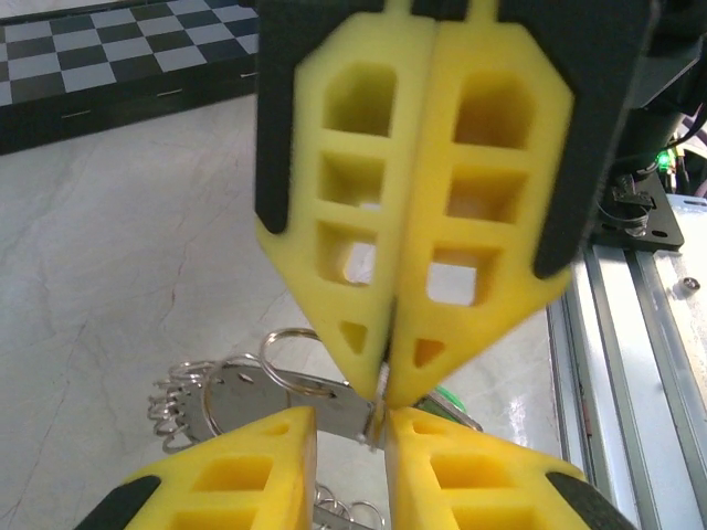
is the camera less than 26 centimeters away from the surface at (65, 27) no
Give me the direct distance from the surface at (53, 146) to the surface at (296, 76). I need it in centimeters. 40.5 centimeters
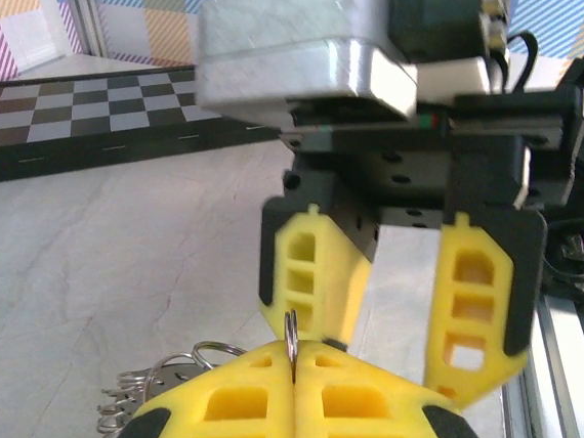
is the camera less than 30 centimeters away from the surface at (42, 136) no
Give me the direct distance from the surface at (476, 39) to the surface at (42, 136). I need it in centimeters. 44.3 centimeters
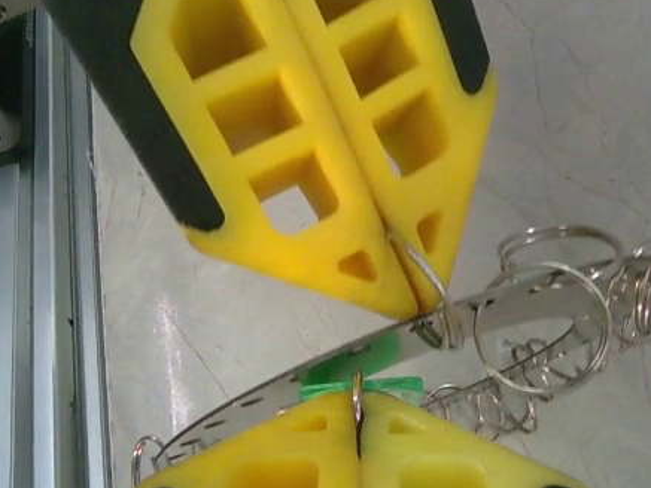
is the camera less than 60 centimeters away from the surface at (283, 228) yes
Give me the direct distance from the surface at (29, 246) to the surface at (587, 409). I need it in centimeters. 25.8 centimeters
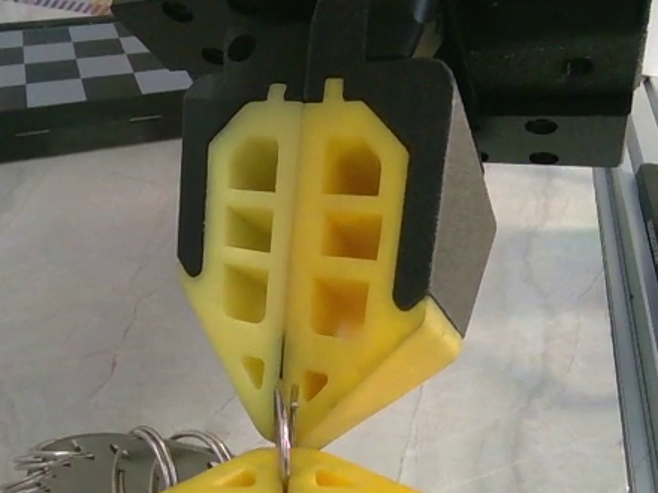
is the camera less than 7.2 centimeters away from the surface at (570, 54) no
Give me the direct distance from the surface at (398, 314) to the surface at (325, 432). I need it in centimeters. 2.8 centimeters
